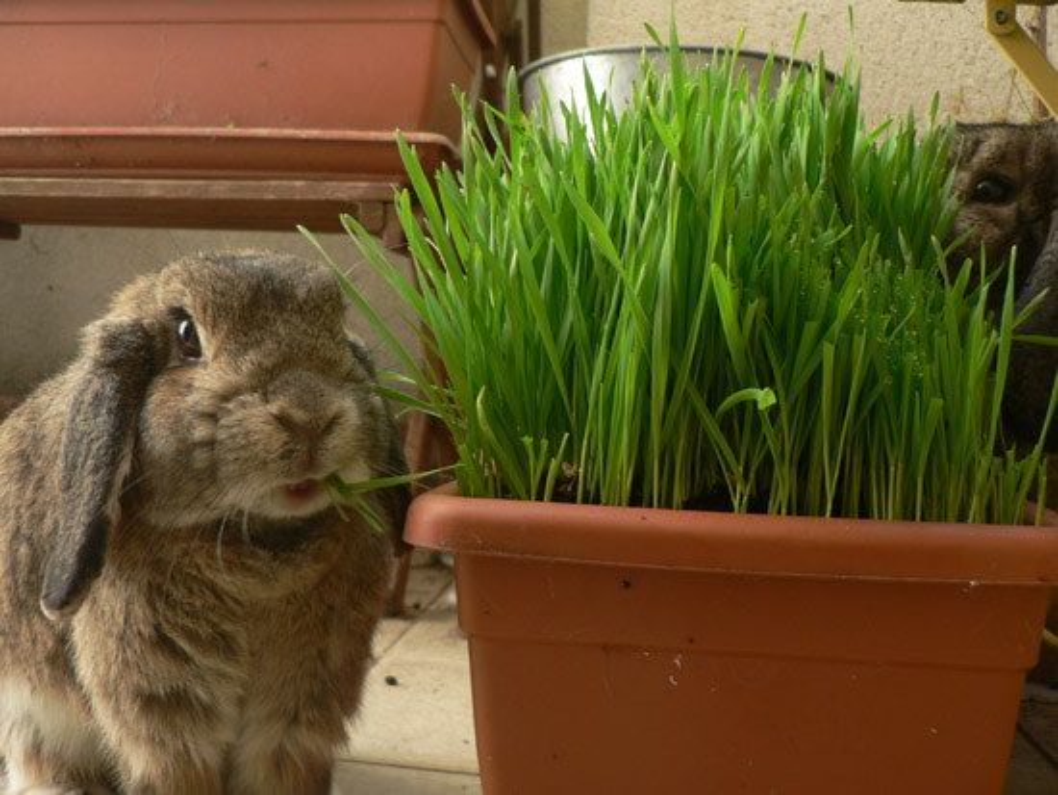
* **the metal bucket major axis length:** 0.3 meters
